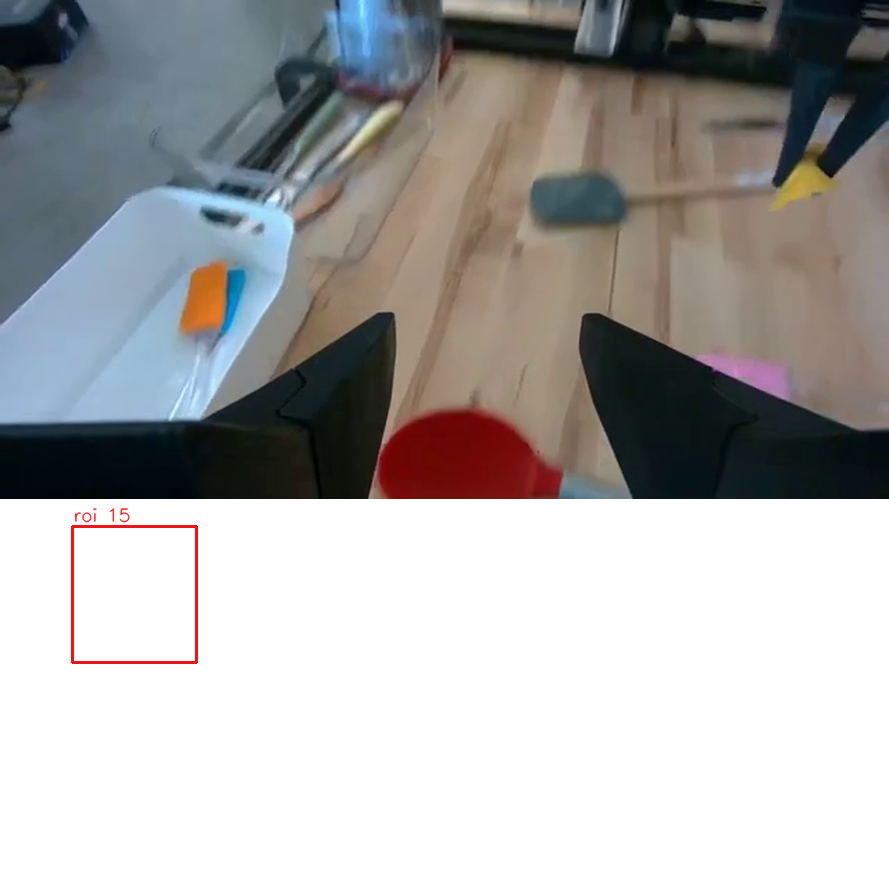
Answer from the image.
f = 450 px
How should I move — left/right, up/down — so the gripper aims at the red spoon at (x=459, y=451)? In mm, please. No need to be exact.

The planar move that aligns the end effector with the red spoon at (x=459, y=451) is 4 mm to the left and 135 mm down.

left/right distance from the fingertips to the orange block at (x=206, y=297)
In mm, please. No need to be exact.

I need to move sideways to line up with the orange block at (x=206, y=297), and the move is 197 mm to the left.

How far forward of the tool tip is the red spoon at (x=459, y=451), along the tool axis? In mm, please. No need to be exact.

The along-axis distance from the fingertips to the red spoon at (x=459, y=451) works out to 102 mm.

